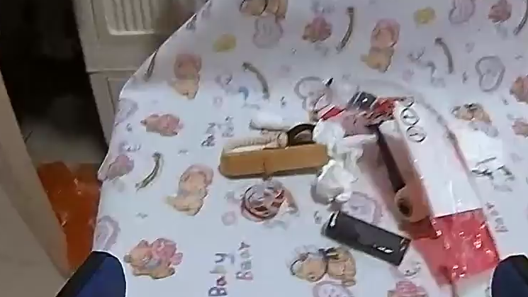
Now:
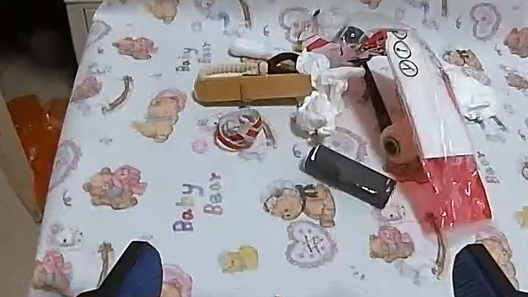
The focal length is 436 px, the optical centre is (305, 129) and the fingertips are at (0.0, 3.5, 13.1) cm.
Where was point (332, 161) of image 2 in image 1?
[350, 225]
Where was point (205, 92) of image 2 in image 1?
[231, 166]
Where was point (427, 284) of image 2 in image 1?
out of view
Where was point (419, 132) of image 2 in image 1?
[428, 194]
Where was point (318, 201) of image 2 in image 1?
[339, 263]
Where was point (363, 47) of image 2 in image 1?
[374, 115]
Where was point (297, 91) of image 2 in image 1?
[315, 161]
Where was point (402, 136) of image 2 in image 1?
[413, 198]
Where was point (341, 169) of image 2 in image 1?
[359, 232]
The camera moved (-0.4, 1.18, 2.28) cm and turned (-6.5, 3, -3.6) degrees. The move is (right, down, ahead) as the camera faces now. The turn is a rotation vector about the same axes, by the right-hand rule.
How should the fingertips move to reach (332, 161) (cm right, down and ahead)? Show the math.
Match in image 1: (350, 225)
Lens distortion: too large to triangulate
Estimated depth ≈ 23.2 cm
Right of the camera = (x − centre x) × depth ÷ focal length = (332 − 305) × 23.2 ÷ 436 = 1.4 cm
Down from the camera = (y − centre y) × depth ÷ focal length = (161 − 129) × 23.2 ÷ 436 = 1.7 cm
From the fingertips = (right, down, depth) − fingertips = (1.4, 1.7, 23.2) − (0.0, 3.5, 13.1) = (1.4, -1.8, 10.1) cm
Between the fingers? no
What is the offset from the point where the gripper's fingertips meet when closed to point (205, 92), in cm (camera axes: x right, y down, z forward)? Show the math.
Match in image 1: (231, 166)
Lens distortion: too large to triangulate
Estimated depth ≈ 26.5 cm
Right of the camera = (x − centre x) × depth ÷ focal length = (205 − 305) × 26.5 ÷ 436 = -6.1 cm
Down from the camera = (y − centre y) × depth ÷ focal length = (92 − 129) × 26.5 ÷ 436 = -2.2 cm
From the fingertips = (right, down, depth) − fingertips = (-6.1, -2.2, 26.5) − (0.0, 3.5, 13.1) = (-6.1, -5.7, 13.4) cm
Between the fingers? no
